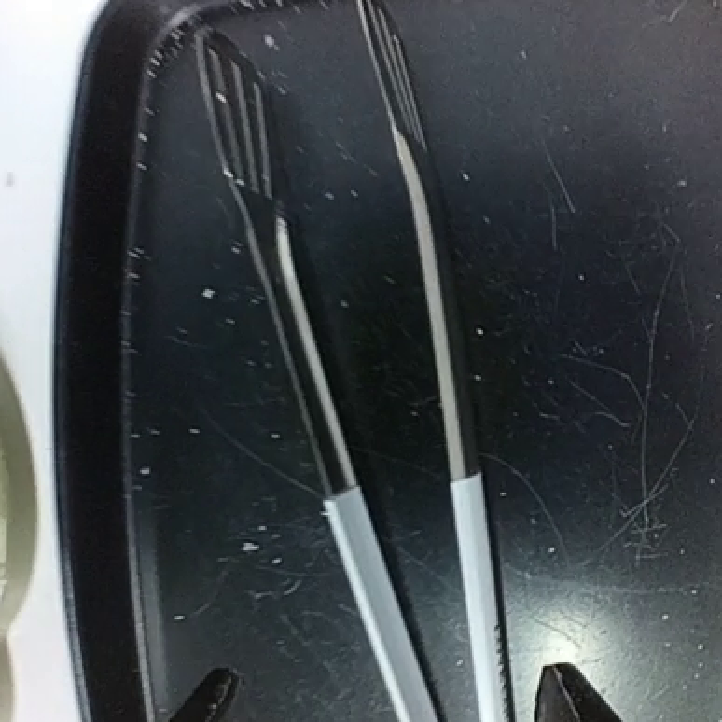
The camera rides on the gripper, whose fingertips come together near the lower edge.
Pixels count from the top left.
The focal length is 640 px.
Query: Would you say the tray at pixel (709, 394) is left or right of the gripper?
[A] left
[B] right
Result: B
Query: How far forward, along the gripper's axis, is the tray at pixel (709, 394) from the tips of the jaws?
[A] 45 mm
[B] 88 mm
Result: B
